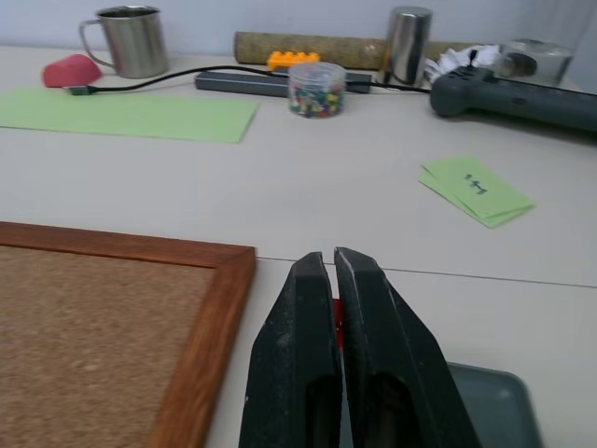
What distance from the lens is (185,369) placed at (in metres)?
0.154

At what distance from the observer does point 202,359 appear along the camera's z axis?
157 millimetres

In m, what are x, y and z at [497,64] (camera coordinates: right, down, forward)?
(0.259, -0.205, 0.460)

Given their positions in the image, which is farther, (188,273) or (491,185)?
(491,185)

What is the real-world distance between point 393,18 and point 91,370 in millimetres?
474

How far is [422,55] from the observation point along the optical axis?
45.3 cm

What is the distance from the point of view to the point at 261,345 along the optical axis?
0.217ft

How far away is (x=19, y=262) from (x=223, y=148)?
7.13 inches

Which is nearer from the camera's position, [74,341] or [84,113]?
[74,341]

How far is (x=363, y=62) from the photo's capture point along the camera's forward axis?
505mm

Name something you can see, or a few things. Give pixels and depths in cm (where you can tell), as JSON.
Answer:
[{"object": "red pushpin", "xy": [336, 317]}, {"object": "tray", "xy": [494, 400], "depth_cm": 15.5}]

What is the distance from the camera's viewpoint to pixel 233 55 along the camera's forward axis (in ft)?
1.769

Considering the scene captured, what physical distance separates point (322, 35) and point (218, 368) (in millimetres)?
493

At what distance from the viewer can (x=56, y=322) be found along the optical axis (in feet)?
0.565

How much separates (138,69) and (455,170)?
399mm

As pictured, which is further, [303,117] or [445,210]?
[303,117]

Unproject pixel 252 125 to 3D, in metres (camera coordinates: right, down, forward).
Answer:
(-0.043, -0.101, 0.369)

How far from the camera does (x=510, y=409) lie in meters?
0.152
